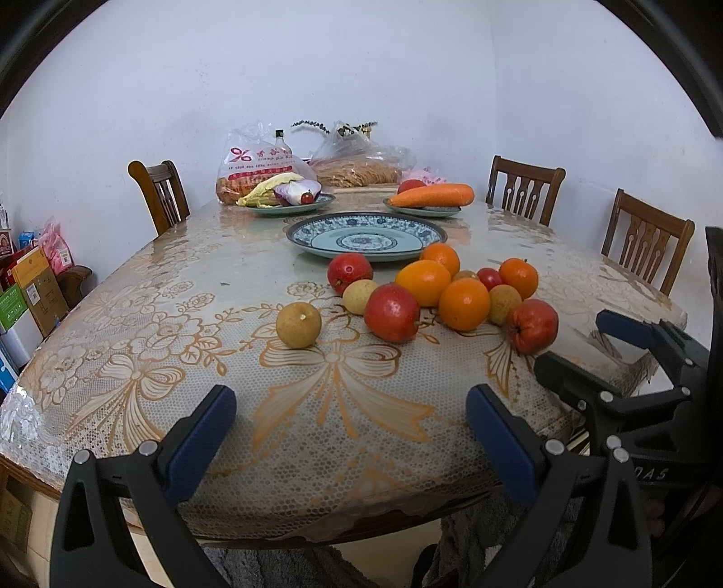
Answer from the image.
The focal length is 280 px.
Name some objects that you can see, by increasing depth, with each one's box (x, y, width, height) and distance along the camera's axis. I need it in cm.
red apple: [507, 299, 52, 56]; 12.7 cm
yellow-brown round fruit: [276, 302, 46, 47]; 13.8 cm
red apple: [364, 284, 56, 59]; 14.0 cm
orange fruit: [438, 278, 53, 53]; 14.7 cm
yellow-brown round fruit: [488, 285, 34, 41]; 16.0 cm
orange fruit: [395, 260, 56, 47]; 17.1 cm
yellow-brown round fruit: [343, 279, 36, 37]; 17.2 cm
orange fruit: [499, 258, 40, 42]; 18.4 cm
red apple: [327, 252, 46, 44]; 18.7 cm
red apple: [477, 267, 26, 24]; 18.8 cm
orange fruit: [420, 243, 40, 35]; 19.7 cm
blue patterned plate: [286, 212, 161, 49]; 31.8 cm
orange carrot: [389, 184, 85, 24]; 43.5 cm
blue patterned plate: [249, 193, 87, 23]; 53.8 cm
wooden chair: [128, 160, 61, 76]; 78.0 cm
clear plastic food bag: [309, 121, 107, 67]; 79.9 cm
wooden chair: [486, 156, 80, 70]; 99.8 cm

